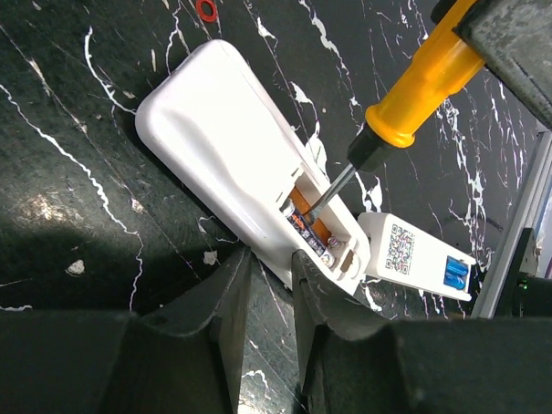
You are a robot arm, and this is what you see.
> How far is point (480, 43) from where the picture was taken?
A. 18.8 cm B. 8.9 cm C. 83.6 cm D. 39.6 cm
B
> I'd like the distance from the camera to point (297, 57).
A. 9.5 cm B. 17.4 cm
B
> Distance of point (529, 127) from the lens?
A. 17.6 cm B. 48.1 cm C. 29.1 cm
B
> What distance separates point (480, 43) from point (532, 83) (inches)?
0.8 in
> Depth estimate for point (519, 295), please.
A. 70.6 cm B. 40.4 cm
B
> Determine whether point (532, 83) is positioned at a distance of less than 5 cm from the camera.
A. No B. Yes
A
